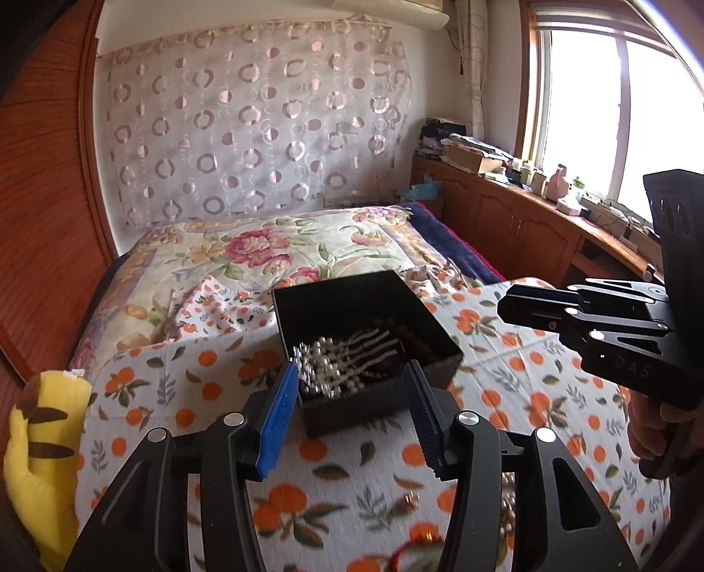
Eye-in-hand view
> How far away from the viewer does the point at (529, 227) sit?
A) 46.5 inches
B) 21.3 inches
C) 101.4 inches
A) 46.5 inches
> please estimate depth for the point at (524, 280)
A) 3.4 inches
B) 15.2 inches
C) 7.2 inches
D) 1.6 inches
B) 15.2 inches
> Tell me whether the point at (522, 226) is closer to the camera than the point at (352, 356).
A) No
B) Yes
A) No
